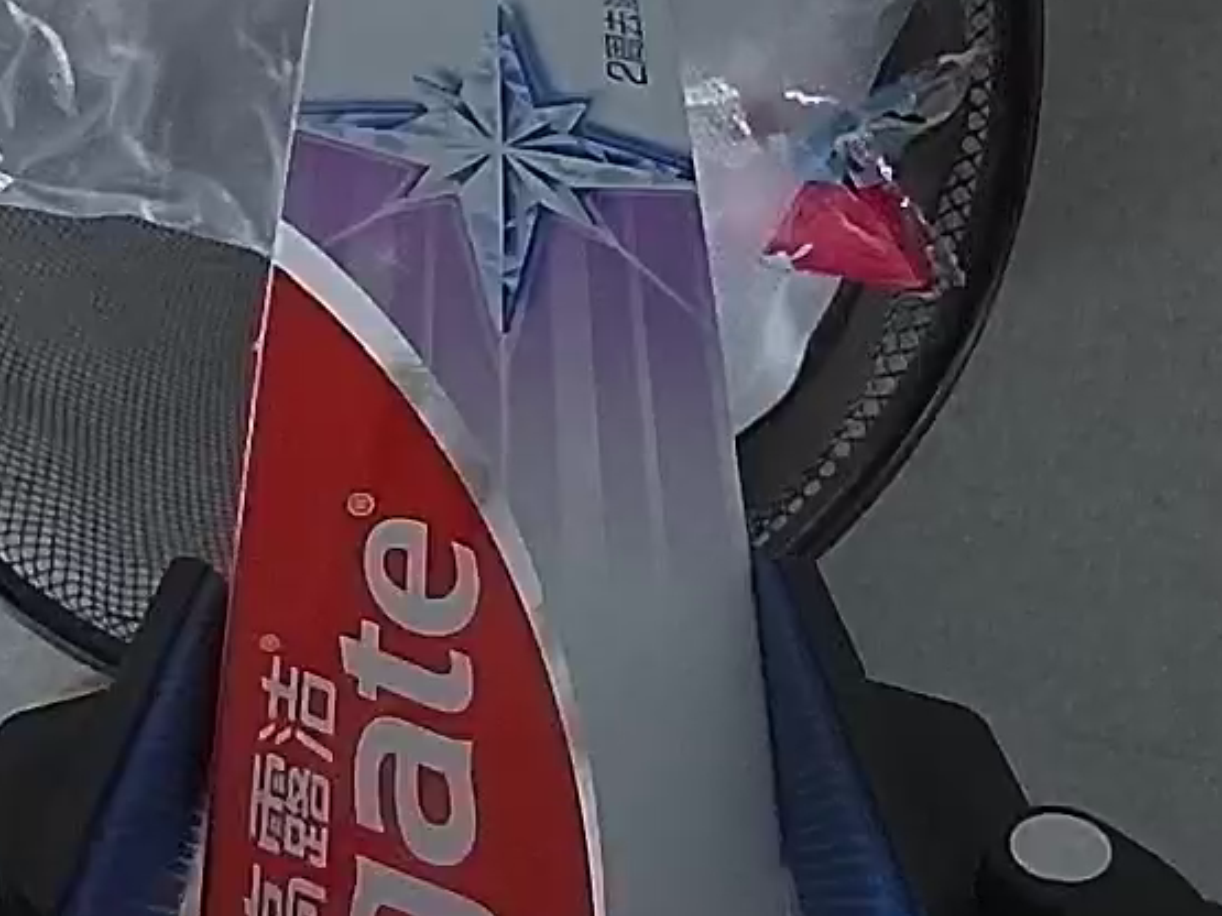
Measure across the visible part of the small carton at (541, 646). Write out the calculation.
Actual span: about 4.1 cm
Edge pixels: (227, 646), (754, 646)
Span in pixels = 754 - 227 = 527 px
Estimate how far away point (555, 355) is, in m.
0.119
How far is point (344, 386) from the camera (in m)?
0.111
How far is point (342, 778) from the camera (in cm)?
9.2
